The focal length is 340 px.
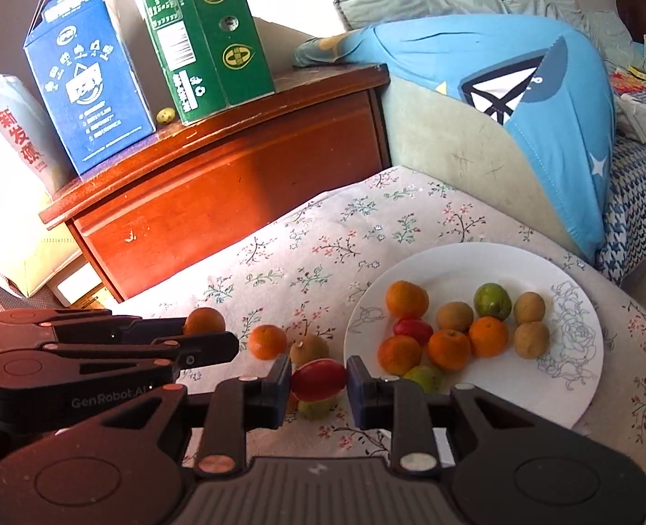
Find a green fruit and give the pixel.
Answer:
(317, 408)

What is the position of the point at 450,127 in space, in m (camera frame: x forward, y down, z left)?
(0.361, -0.160, -0.149)

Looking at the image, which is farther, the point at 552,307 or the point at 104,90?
the point at 104,90

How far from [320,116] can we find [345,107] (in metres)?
0.039

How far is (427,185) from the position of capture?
0.420 metres

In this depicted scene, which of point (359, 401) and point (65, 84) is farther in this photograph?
point (65, 84)

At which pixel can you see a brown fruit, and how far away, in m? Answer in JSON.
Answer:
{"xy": [309, 350], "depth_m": 0.256}

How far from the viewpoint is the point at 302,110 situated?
409 millimetres

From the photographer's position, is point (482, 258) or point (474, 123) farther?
point (474, 123)

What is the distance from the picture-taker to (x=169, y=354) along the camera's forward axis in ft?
0.459

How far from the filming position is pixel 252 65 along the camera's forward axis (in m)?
0.336

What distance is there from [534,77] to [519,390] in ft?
0.835

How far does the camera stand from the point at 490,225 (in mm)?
329

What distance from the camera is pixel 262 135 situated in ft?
1.331

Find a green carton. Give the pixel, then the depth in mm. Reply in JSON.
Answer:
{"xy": [207, 43], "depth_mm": 305}

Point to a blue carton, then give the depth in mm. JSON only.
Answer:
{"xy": [87, 75], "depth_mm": 334}

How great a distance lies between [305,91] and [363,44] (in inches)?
5.58

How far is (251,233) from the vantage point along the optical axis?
46.4 cm

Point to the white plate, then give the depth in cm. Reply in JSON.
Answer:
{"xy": [483, 268], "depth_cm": 28.5}

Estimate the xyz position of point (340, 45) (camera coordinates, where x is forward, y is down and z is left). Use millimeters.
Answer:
(483, -358, -31)

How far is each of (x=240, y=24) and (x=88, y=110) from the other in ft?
0.803

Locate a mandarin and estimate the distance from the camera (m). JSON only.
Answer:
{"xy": [268, 340], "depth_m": 0.276}

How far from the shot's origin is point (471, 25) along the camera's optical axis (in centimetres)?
25.7
